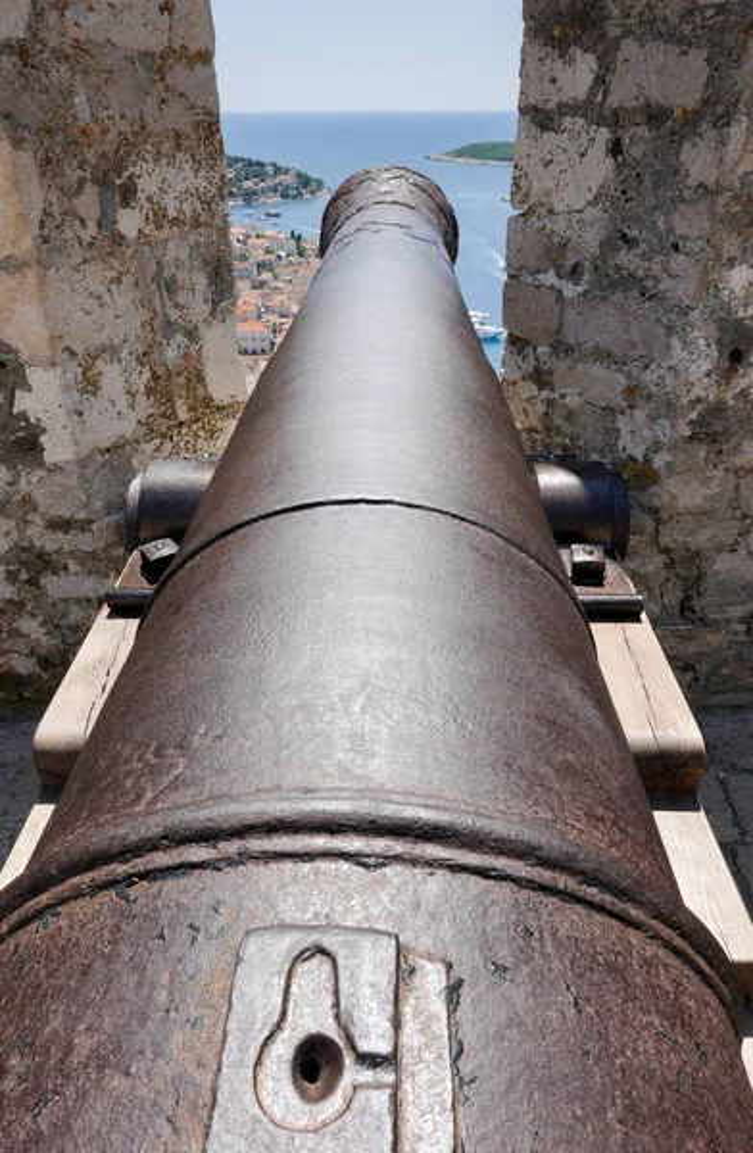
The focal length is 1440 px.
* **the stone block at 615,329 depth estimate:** 364 cm
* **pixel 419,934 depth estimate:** 258 cm
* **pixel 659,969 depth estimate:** 262 cm
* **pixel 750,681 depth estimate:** 384 cm
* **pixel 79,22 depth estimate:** 345 cm
